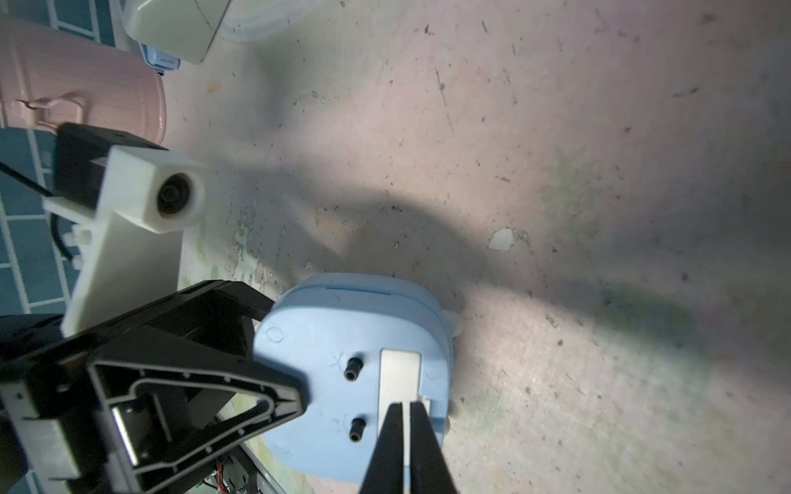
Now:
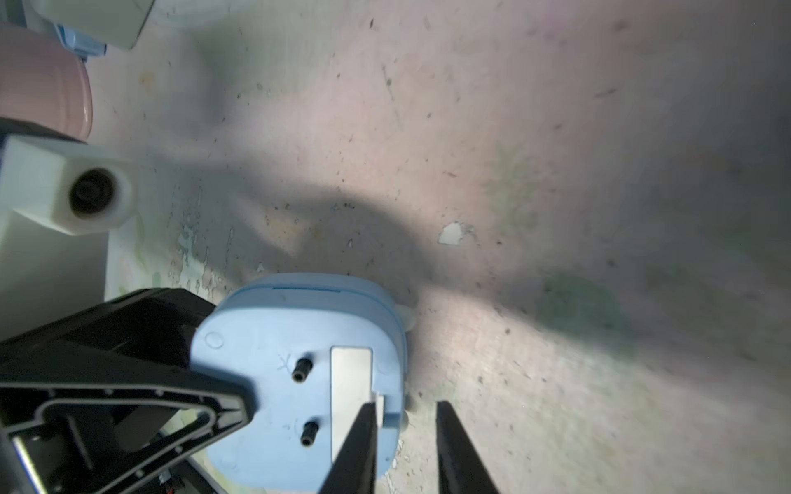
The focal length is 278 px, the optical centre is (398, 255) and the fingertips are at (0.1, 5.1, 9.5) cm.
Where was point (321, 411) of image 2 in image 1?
[369, 409]
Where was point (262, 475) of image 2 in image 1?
[311, 463]
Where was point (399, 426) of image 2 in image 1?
[443, 431]
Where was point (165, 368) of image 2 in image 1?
[232, 357]
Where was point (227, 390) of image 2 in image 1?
[285, 382]
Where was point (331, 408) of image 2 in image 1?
[379, 407]
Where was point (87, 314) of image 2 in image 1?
[164, 302]
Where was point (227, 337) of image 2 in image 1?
[286, 332]
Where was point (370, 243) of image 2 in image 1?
[416, 246]
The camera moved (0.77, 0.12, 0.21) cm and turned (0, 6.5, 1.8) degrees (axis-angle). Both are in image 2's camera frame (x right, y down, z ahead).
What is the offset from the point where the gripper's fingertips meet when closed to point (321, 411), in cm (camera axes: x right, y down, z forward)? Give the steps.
Same point in image 1: (369, 409)
Lens distortion: small
With the camera's turn undone = (369, 409) rotated by (0, -6.5, -1.8) degrees = (342, 413)
Parallax in x = 342 - 321 = 21 px
Pixels from centre = 342 - 398 = -56 px
Depth = (focal length * move right - pixels from centre * move ahead) / parallax = (278 * 0.77 - (-56) * 0.21) / 21 = (214.06 - (-11.76)) / 21 = 225.82 / 21 = 10.8 cm
Right of the camera ≈ -3.0 cm
Down from the camera ≈ 5.6 cm
Offset = (right, down, depth) - fingertips = (-3.0, 5.6, 10.8) - (0.1, 5.1, 9.5) = (-3.1, 0.5, 1.3) cm
Between the fingers? maybe
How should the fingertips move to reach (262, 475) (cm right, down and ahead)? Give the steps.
Same point in image 1: (311, 463)
Lens distortion: small
With the camera's turn undone = (311, 463) rotated by (0, -6.5, -1.8) degrees = (282, 475)
Parallax in x = 282 - 262 = 20 px
Pixels from centre = 282 - 398 = -116 px
Depth = (focal length * move right - pixels from centre * move ahead) / parallax = (278 * 0.77 - (-116) * 0.21) / 20 = (214.06 - (-24.36)) / 20 = 238.42 / 20 = 11.9 cm
Right of the camera ≈ -5.9 cm
Down from the camera ≈ 8.8 cm
Offset = (right, down, depth) - fingertips = (-5.9, 8.8, 11.9) - (0.1, 5.1, 9.5) = (-6.0, 3.7, 2.4) cm
Between the fingers? no
